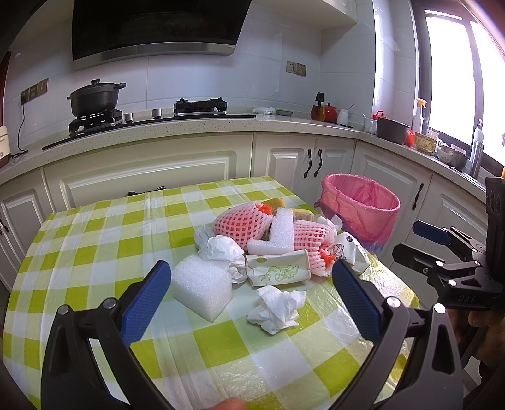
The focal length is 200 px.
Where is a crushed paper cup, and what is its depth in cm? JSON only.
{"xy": [288, 268], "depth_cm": 27.8}
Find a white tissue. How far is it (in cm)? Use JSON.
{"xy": [276, 312], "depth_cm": 20.1}
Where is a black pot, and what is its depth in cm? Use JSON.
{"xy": [390, 130], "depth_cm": 68.3}
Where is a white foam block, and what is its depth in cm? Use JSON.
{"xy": [202, 286], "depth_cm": 20.9}
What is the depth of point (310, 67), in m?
1.124
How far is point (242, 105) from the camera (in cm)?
109.7
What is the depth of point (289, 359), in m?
0.182
